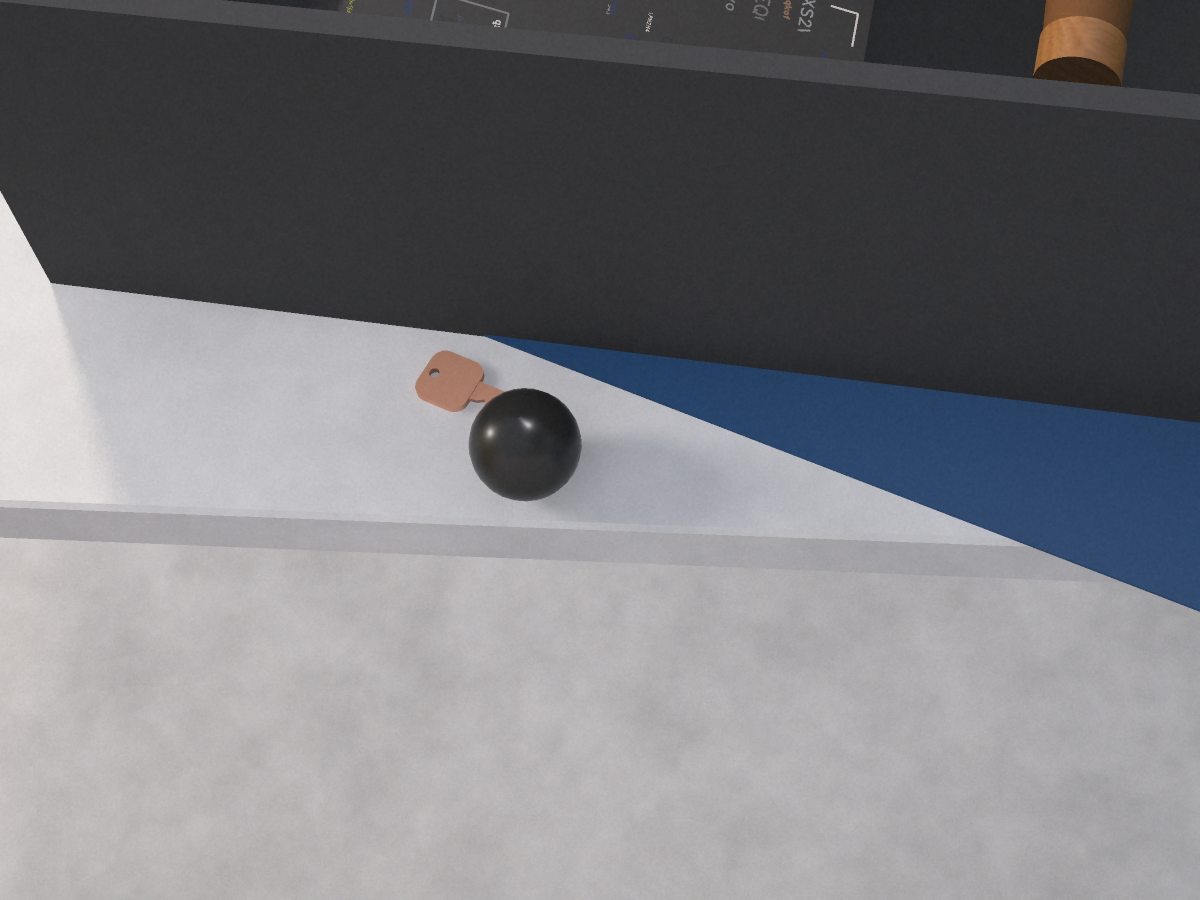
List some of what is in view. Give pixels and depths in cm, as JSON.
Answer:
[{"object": "key", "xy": [453, 382], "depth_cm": 88.6}]

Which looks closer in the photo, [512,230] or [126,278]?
[512,230]

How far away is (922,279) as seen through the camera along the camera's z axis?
80.5cm

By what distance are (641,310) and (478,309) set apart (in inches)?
2.51

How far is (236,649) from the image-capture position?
62.82 inches

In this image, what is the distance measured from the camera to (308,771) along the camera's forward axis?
1545 mm

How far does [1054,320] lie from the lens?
31.85 inches

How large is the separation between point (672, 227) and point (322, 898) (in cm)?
80.1

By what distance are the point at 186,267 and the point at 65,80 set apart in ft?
0.36

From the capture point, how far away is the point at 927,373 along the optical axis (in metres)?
0.85

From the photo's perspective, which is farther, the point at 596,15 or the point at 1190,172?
the point at 596,15

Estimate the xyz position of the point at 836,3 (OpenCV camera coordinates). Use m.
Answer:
(0.085, -0.161, 0.872)

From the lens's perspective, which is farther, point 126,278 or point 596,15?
point 126,278

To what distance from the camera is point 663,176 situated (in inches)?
30.91

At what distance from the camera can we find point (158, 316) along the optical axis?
0.92m

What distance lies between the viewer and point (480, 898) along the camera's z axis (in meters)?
1.49

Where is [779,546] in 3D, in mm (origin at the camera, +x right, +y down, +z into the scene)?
(63, 34, 850)

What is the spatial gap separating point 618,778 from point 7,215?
68.6cm
